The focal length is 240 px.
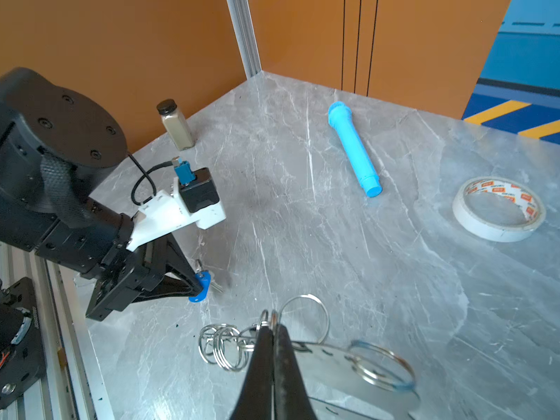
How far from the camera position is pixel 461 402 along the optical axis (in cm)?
23.8

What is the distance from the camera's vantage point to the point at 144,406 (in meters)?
0.278

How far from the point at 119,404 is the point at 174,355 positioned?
7.5 centimetres

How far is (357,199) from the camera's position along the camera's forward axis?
0.402 m

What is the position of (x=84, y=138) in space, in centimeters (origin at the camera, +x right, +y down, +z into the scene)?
(-13.0, -4.5, 15.0)

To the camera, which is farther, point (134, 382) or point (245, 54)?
point (245, 54)

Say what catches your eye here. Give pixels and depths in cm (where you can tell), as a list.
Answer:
- keyring [363,374]
- blue tag [202,287]: 28.9 cm

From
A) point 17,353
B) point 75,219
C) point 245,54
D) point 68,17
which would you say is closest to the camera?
point 75,219

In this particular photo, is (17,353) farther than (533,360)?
Yes

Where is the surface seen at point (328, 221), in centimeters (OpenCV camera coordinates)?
(7.8, 1.7, 38.6)

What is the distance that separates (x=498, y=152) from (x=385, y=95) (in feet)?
0.801

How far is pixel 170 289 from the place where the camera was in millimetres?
266

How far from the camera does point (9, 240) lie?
0.541ft

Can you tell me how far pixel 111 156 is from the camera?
0.159 meters

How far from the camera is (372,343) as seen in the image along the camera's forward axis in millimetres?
278

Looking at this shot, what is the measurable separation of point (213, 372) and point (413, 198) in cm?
36.8

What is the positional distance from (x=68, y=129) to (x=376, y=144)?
1.544 ft

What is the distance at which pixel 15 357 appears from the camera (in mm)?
332
